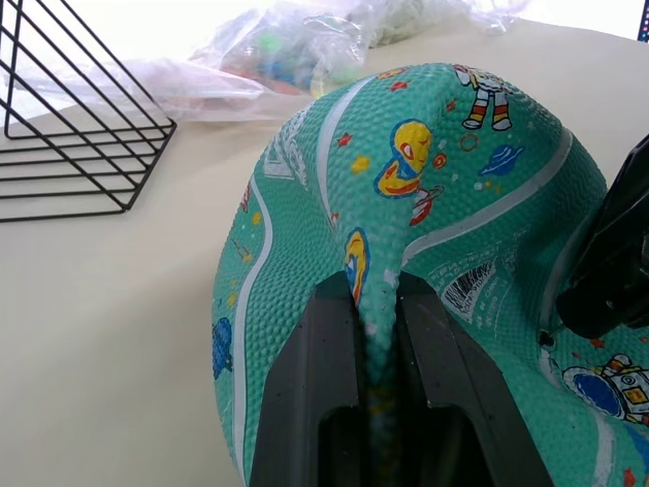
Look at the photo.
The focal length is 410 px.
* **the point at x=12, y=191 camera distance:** 36.5 centimeters
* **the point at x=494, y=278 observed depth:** 13.9 centimeters
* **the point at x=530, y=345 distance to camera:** 13.6 centimeters
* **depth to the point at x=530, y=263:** 14.3 centimeters
